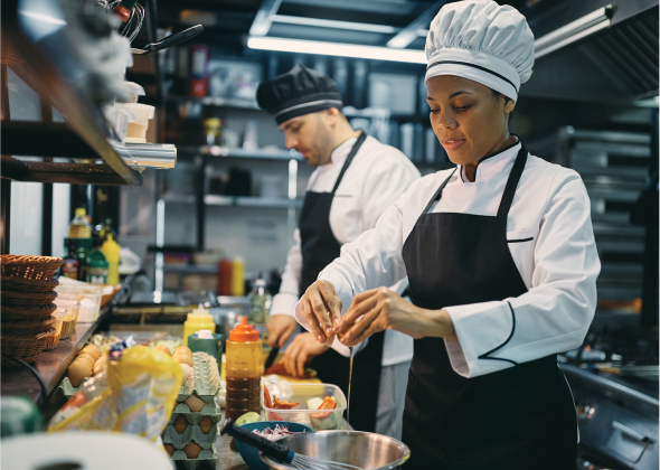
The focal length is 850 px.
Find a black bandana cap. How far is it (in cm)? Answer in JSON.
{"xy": [298, 94], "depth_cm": 266.1}
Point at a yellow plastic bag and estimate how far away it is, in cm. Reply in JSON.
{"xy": [125, 396], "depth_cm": 133.1}
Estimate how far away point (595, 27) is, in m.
2.445
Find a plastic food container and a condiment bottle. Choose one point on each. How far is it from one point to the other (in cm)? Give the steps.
Plastic food container: pixel (302, 406), depth ≈ 201.7 cm
Condiment bottle: pixel (243, 370), depth ≈ 194.8 cm
Difference across the image ≈ 16.4 cm
Depth difference = 201.7 − 194.8 = 6.9 cm
Total distance = √(difference across the image² + depth difference²) = √(16.4² + 6.9²) = 17.8 cm
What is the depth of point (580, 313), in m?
1.667
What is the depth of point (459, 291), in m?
1.849
